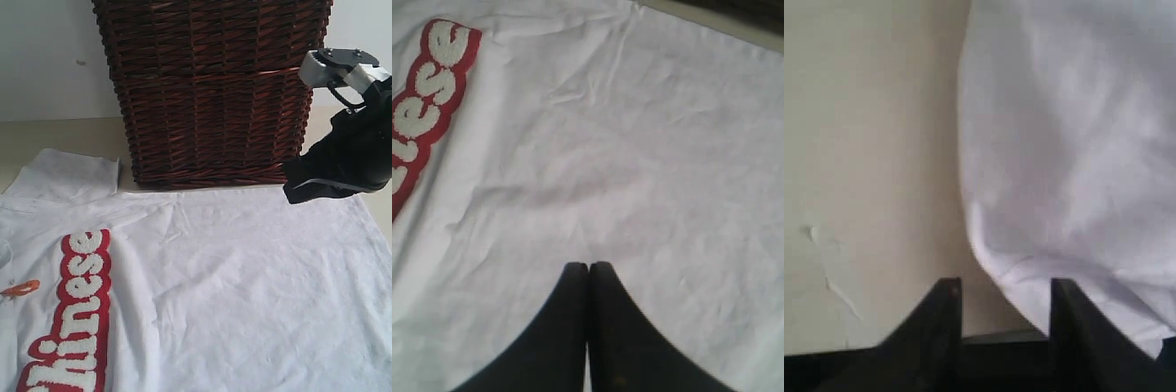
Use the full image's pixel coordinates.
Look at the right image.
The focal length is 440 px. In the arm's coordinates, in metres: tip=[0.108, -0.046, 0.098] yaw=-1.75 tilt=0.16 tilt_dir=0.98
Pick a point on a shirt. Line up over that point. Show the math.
Shirt: at (1121, 160)
Where the gripper would land: (1037, 192)
Error right in the image ≈ 0.041 m
Error up in the image ≈ 0.018 m
Image right, in the arm's axes = (cos(yaw), sin(yaw)) = (cos(-1.75), sin(-1.75)) = (-0.178, -0.984)
Image up, in the arm's axes = (-sin(yaw), cos(yaw)) = (0.984, -0.178)
Move = error right × image right + error up × image up = 0.041 × (-0.178, -0.984) + 0.018 × (0.984, -0.178) = (0.010, -0.044) m
Target = tip + move = (0.108, -0.046) + (0.010, -0.044) = (0.118, -0.090) m
Length of the move = √(0.010² + (-0.044)²) = 0.045 m
Already lined up (within 0.02 m)? 0.045 ≥ 0.02, so no
